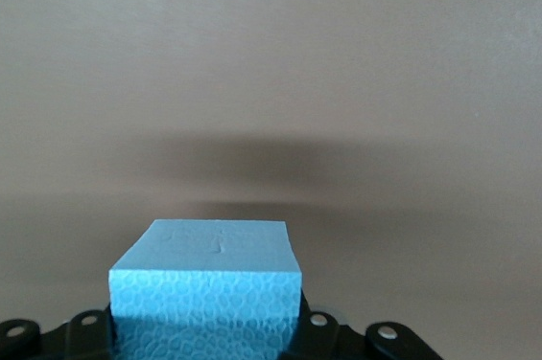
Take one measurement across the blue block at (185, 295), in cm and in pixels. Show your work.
Actual size ≈ 5.8 cm
Opposite edges: (110, 295), (299, 295)
Size in the image = 299 − 110 = 189 px
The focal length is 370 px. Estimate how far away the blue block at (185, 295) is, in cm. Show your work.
Distance = focal length × actual size ÷ size in the image = 370 × 5.8 ÷ 189 = 11.4 cm
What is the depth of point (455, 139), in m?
0.257
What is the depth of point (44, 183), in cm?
25.0
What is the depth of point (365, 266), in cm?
27.4
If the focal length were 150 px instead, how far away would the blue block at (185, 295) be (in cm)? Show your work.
Distance = focal length × actual size ÷ size in the image = 150 × 5.8 ÷ 189 = 4.6 cm
